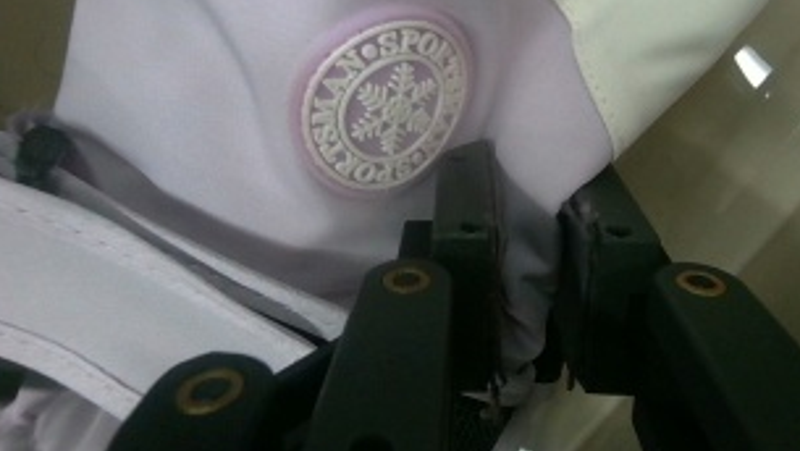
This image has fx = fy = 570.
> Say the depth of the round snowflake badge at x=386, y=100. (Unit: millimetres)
84 mm
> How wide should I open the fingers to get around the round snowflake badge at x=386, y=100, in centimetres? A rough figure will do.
2 cm
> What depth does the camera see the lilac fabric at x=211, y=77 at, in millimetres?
81 mm
